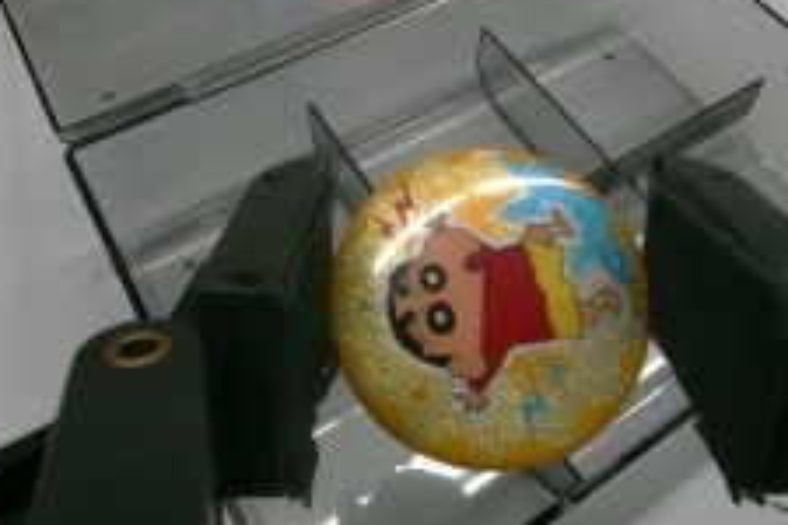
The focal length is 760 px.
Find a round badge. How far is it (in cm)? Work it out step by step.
Location: (488, 278)
Edge pixels: (490, 152), (490, 467)
Apparent size = 467 - 152 = 315 px
Real size ≈ 3.6 cm
Depth = focal length * real size / apparent size = 760 * 3.6 / 315 = 8.7 cm
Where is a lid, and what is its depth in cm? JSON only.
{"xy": [176, 5], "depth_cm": 26.3}
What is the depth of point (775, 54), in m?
0.21
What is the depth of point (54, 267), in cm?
20.6
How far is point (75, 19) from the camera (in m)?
0.26
